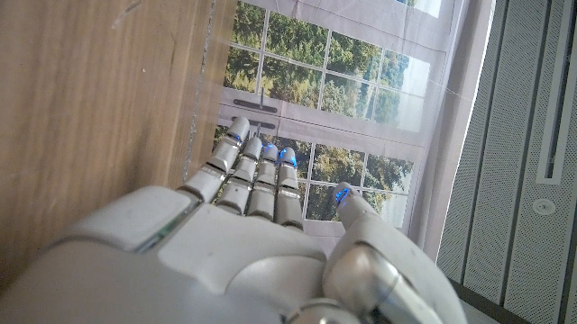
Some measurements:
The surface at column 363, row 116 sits 67.6 cm from the camera.
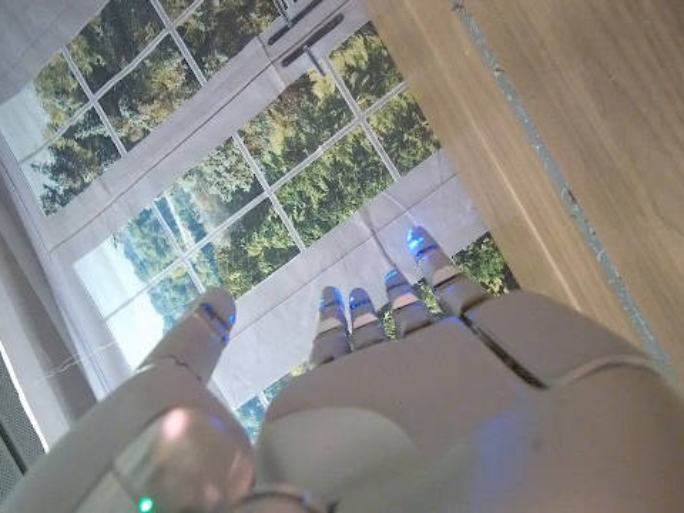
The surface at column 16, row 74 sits 66.9 cm from the camera.
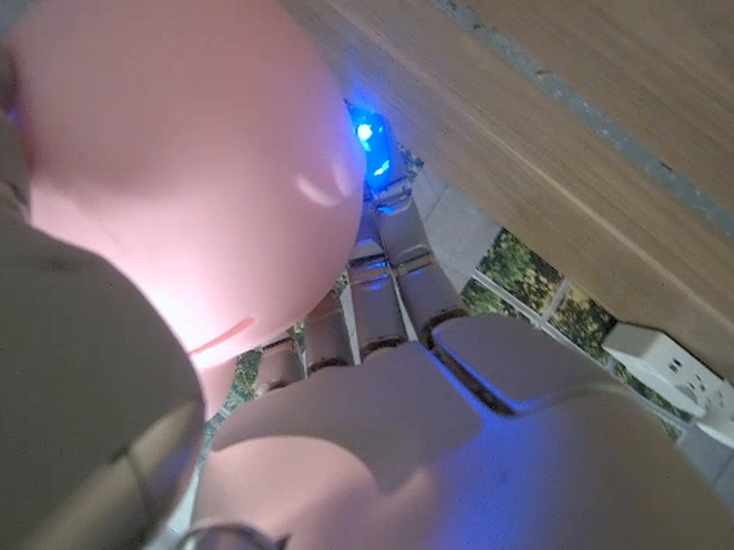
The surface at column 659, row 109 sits 25.8 cm from the camera.
